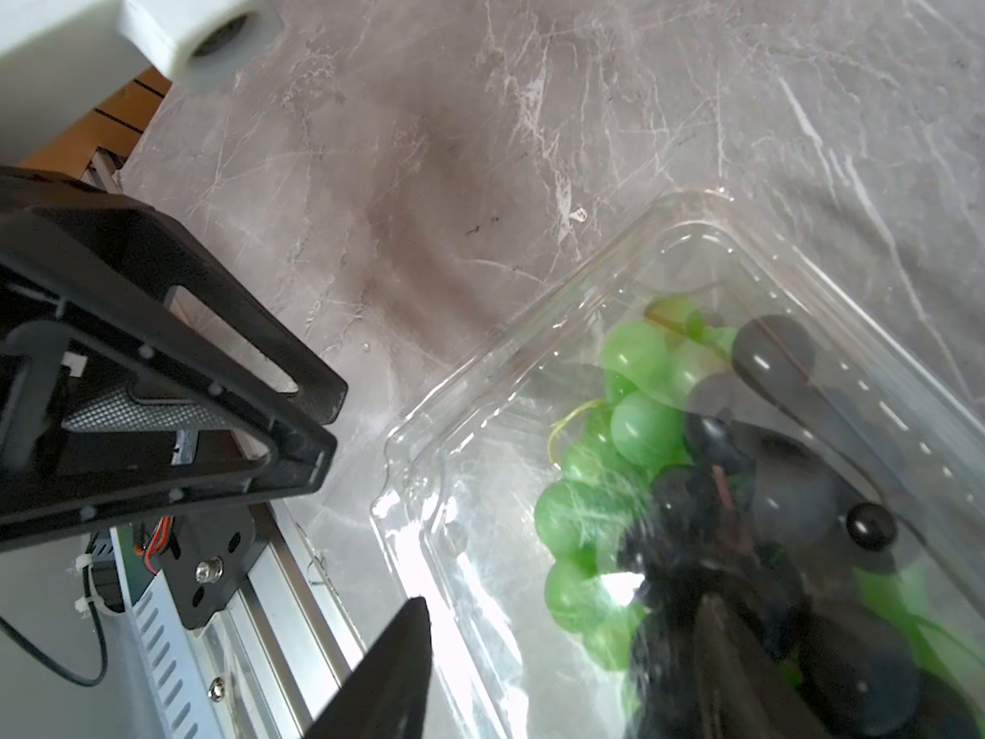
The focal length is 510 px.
> Estimate the distance from the fingertips to the container near (448, 401). (in centimeters) No need to be exact. Answer in a sentence.
The gap between the jaw tips and the container near (448, 401) is about 15 cm.
